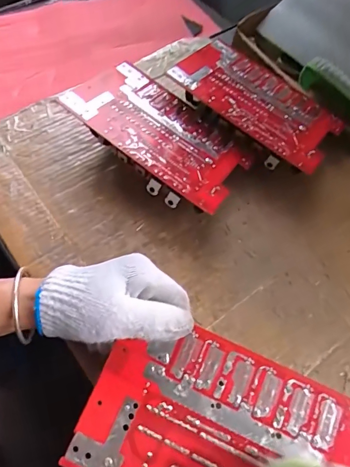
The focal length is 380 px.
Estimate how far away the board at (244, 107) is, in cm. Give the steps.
Edge pixels: (181, 60), (322, 159)
True size ~ 20.4 cm
Size in pixels = sqrt((322 - 181)**2 + (159 - 60)**2) = 172 px
Depth = focal length * true size / size in pixels = 380 * 20.4 / 172 = 45.1 cm
